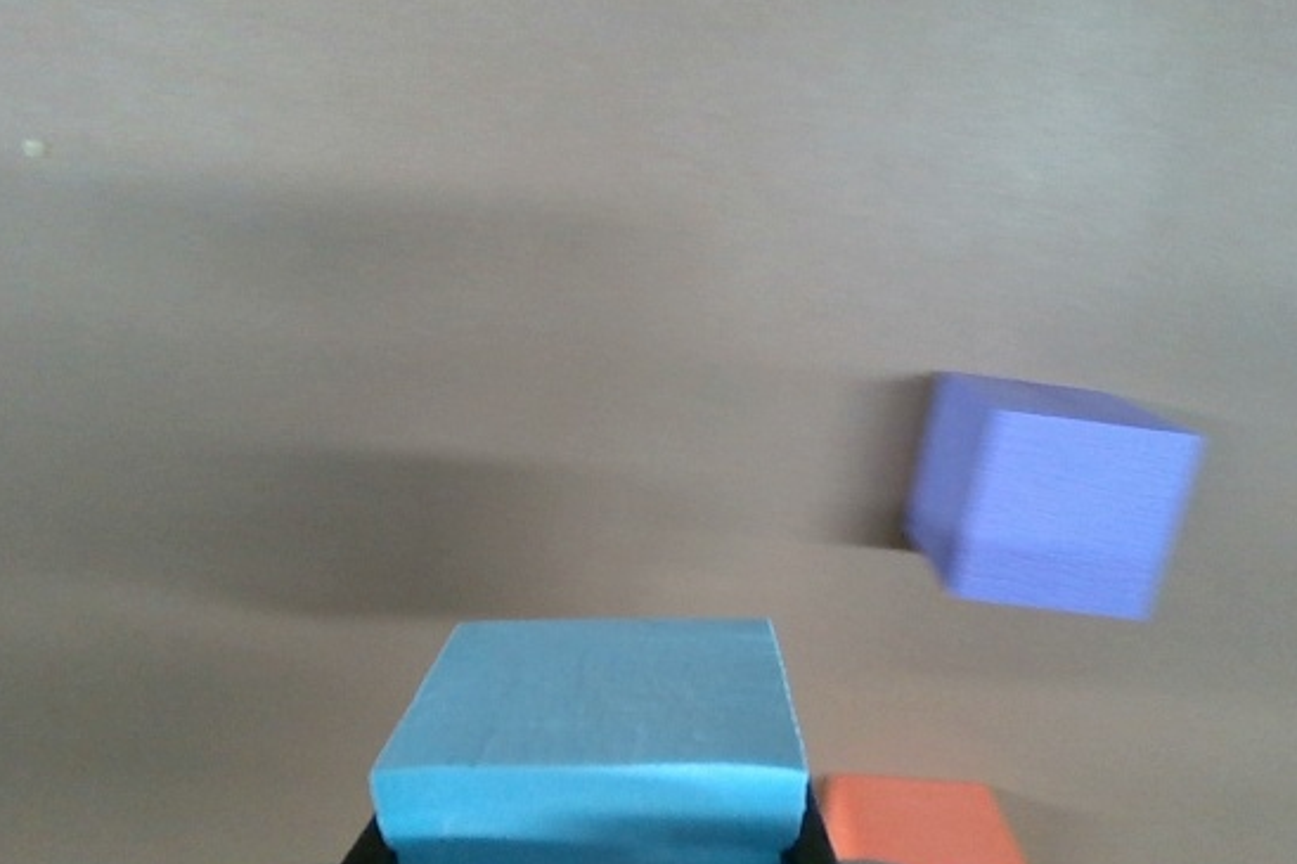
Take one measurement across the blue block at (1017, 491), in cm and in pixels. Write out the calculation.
True size: about 8.2 cm
Edge pixels: (918, 468), (1176, 529)
Size in the image = sqrt((1176 - 918)^2 + (529 - 468)^2) = 265 px
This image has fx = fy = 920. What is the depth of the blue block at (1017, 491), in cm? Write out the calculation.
Distance = focal length * true size / size in the image = 920 * 8.2 / 265 = 28.5 cm
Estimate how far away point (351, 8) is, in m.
0.288
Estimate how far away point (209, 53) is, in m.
0.292
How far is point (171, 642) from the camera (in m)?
0.356
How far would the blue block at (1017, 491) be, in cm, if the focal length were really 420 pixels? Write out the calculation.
Distance = focal length * true size / size in the image = 420 * 8.2 / 265 = 13.0 cm
